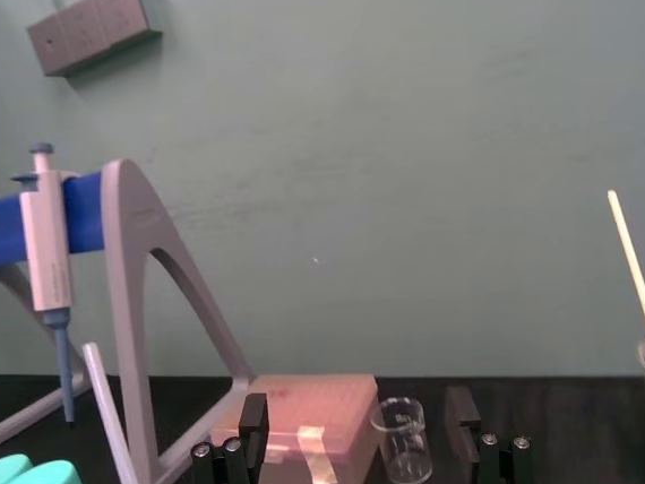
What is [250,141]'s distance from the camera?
0.760m

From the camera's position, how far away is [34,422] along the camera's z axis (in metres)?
0.548

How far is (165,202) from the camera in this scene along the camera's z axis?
0.864m

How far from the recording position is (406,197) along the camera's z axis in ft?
2.253

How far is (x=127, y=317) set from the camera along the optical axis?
363 millimetres

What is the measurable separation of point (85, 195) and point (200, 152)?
0.426m

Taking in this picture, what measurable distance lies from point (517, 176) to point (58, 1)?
0.856 metres

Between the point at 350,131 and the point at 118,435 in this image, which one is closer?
the point at 118,435

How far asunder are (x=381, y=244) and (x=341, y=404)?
1.327ft

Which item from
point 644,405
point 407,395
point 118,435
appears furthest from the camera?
point 407,395

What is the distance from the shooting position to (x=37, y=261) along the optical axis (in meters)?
0.380

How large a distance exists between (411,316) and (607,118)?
0.399 metres

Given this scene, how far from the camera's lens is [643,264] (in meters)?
0.591

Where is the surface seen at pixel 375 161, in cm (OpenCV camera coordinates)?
(8.1, -12.5, 69.0)

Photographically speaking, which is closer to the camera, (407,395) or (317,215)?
(407,395)

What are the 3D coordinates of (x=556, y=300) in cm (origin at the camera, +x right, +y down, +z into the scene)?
(34.5, 8.6, 64.6)

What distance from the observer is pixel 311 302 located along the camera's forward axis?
0.806 meters

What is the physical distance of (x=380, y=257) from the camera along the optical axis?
0.731m

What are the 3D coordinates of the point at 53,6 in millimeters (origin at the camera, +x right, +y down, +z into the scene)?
(-493, -434, 827)

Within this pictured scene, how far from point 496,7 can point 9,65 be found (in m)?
0.923

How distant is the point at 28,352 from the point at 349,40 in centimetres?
115.1

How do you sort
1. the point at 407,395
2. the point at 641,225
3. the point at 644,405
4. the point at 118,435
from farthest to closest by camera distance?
the point at 641,225, the point at 407,395, the point at 644,405, the point at 118,435

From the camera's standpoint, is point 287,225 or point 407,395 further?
point 287,225
